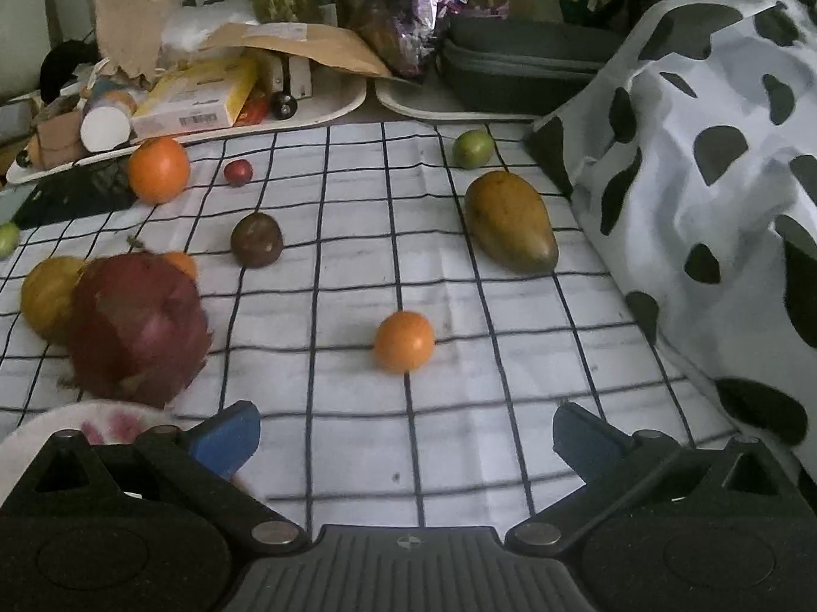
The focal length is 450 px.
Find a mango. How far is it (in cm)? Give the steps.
Position in the image: (511, 223)
Edges: (470, 237), (548, 214)
Size in the image = √((548 − 470)² + (237 − 214)²) = 81 px
Physical size ≈ 4.8 cm
Distance from the camera = focal length × physical size ÷ size in the image = 450 × 4.8 ÷ 81 = 26.7 cm
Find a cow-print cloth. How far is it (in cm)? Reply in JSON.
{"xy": [743, 181], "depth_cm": 22.2}
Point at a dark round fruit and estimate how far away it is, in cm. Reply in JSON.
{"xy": [257, 239], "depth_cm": 25.3}
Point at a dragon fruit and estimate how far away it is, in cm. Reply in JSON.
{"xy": [136, 327], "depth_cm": 15.9}
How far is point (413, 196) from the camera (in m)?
0.303
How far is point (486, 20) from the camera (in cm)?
36.6
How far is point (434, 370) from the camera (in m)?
0.214
